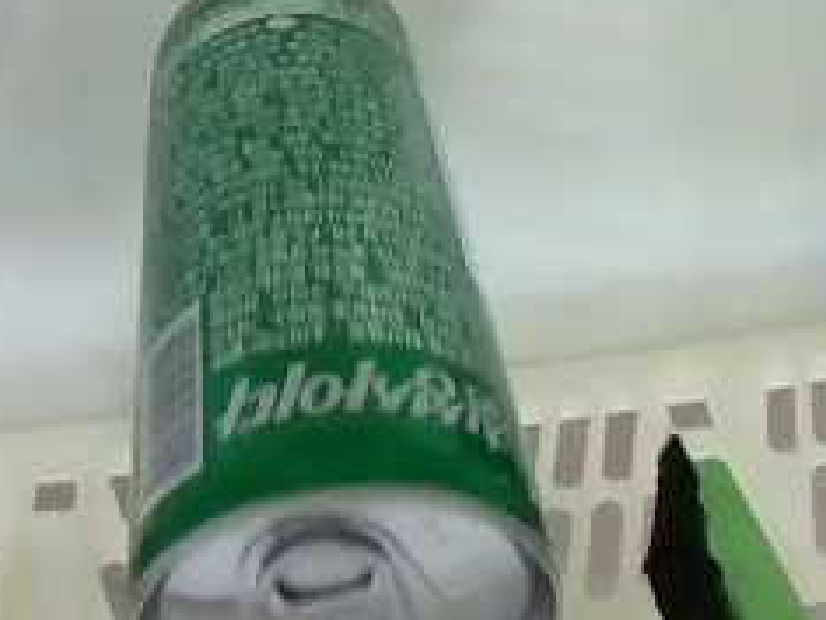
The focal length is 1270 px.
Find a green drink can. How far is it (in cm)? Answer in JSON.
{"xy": [344, 576], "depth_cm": 14.0}
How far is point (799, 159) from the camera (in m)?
0.268
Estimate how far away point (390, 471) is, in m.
0.136
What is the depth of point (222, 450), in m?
0.143
